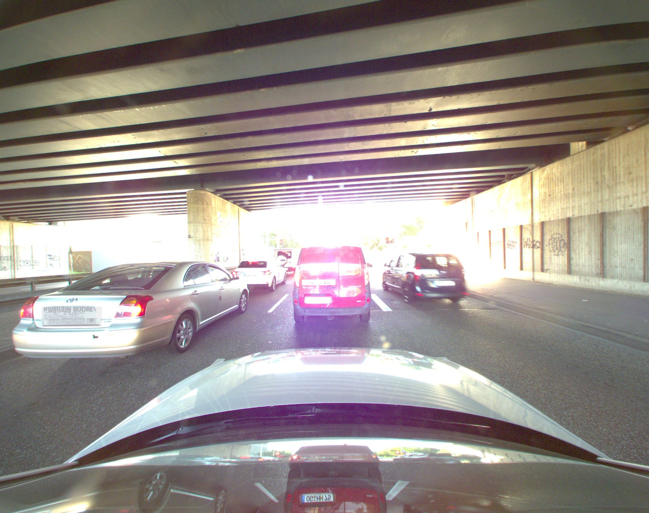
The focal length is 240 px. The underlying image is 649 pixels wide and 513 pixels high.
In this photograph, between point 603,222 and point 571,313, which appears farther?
point 603,222

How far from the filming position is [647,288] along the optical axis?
21.5ft

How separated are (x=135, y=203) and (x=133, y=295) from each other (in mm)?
17240

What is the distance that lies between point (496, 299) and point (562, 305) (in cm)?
145

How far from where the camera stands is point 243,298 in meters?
6.61

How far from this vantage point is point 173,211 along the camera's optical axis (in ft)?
66.0

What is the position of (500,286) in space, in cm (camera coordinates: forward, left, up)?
(935, -658, -118)

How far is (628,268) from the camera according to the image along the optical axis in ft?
22.8

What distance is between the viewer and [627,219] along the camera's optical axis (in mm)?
6950

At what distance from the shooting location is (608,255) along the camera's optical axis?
24.5 feet

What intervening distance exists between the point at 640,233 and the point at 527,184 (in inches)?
177

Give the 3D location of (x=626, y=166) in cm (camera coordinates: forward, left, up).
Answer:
(696, -851, 251)

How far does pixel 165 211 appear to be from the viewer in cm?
2031

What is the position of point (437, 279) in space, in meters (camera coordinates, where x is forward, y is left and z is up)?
(6.62, -2.95, -0.67)

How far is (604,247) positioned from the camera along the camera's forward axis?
7.53m

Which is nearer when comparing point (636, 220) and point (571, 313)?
point (571, 313)

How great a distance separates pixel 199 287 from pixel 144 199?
15794mm

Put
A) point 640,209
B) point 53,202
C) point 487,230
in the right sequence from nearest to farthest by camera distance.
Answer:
point 640,209 → point 487,230 → point 53,202

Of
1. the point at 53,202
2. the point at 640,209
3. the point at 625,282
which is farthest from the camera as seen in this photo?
the point at 53,202

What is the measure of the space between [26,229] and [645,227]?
3713 centimetres

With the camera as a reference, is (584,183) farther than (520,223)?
No

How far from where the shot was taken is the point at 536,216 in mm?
10065

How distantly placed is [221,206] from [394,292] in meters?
10.9
